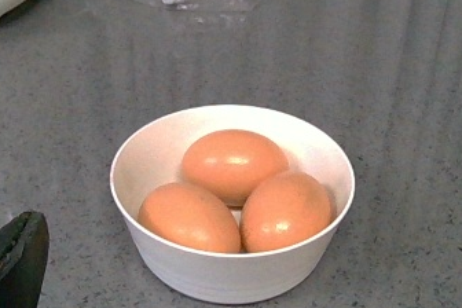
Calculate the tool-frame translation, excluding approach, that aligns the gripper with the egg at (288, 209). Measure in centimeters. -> Right: 2.4 cm, then down: 9.2 cm.
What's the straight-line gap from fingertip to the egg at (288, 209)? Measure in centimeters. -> Roughly 15.0 cm.
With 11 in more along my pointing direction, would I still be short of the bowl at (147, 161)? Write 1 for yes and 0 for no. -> 0
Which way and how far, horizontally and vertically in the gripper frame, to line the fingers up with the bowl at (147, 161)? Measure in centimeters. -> Left: 4.6 cm, then down: 10.1 cm.
